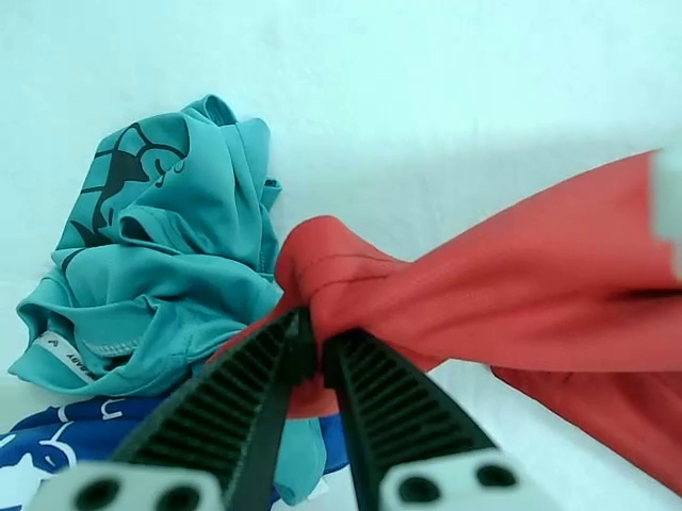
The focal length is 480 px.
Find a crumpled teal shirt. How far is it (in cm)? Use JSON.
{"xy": [161, 256], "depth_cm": 22.9}
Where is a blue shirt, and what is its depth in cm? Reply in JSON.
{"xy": [43, 459], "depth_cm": 24.3}
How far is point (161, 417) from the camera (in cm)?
8.9
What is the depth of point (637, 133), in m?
0.23
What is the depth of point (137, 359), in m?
0.22
